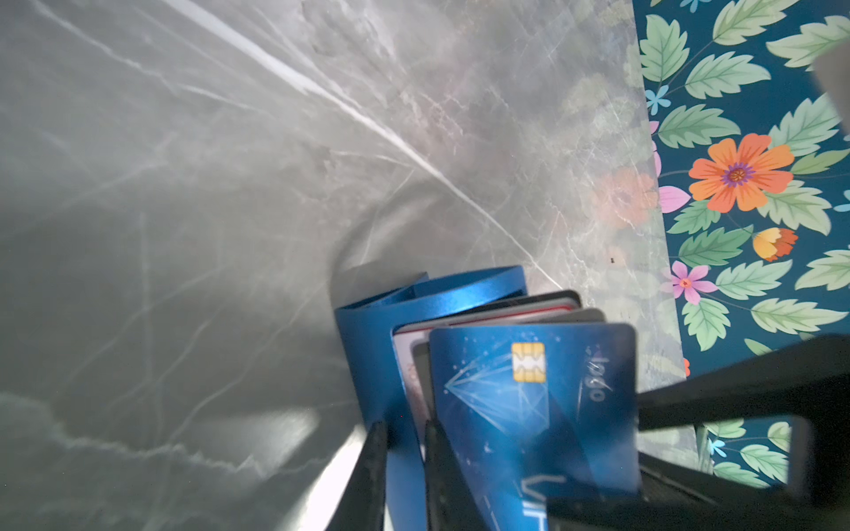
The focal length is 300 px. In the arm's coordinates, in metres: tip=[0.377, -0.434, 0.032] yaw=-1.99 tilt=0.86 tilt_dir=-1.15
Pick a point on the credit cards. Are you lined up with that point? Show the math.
Credit cards: pixel (529, 390)
Where the gripper would land if it went straight down: (407, 439)
Offset right in the picture ≈ 0.013 m
Offset up in the picture ≈ 0.018 m
Picture right, in the arm's axes = (cos(yaw), sin(yaw)) = (cos(-1.99), sin(-1.99)) = (-0.407, -0.913)
Picture up, in the arm's axes = (-sin(yaw), cos(yaw)) = (0.913, -0.407)
Move = offset right × picture right + offset up × picture up = 0.013 × (-0.407, -0.913) + 0.018 × (0.913, -0.407) = (0.011, -0.019) m
Goal = tip + move = (0.377, -0.434) + (0.011, -0.019) = (0.388, -0.453) m
Distance to move = √(0.011² + (-0.019)²) = 0.022 m
Lined up (within 0.02 m)? 0.022 ≥ 0.02, so no
